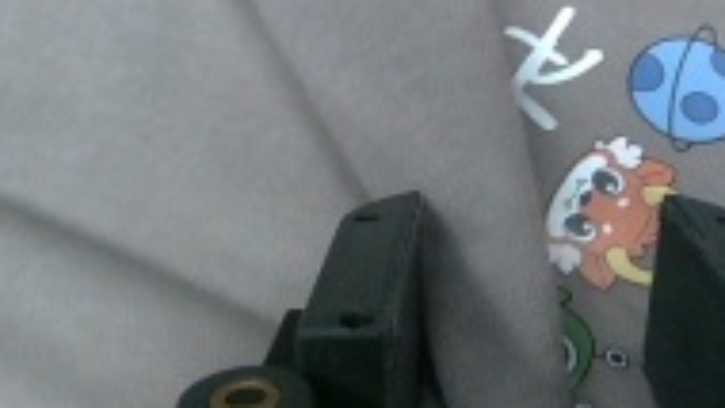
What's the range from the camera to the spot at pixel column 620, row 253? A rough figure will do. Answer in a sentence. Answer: From the lens, the spot at pixel column 620, row 253 is about 10 cm away.
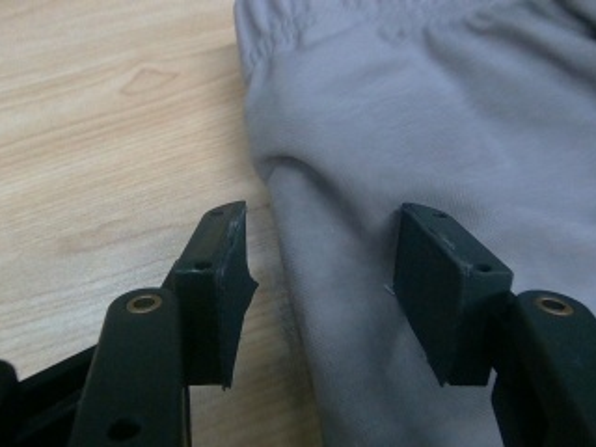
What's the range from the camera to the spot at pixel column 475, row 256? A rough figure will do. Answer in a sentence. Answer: From the lens, the spot at pixel column 475, row 256 is about 8 cm away.
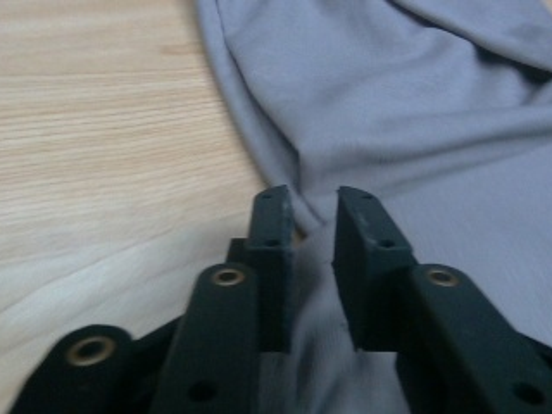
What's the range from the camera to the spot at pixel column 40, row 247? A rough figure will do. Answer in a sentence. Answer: From the lens, the spot at pixel column 40, row 247 is about 12 cm away.
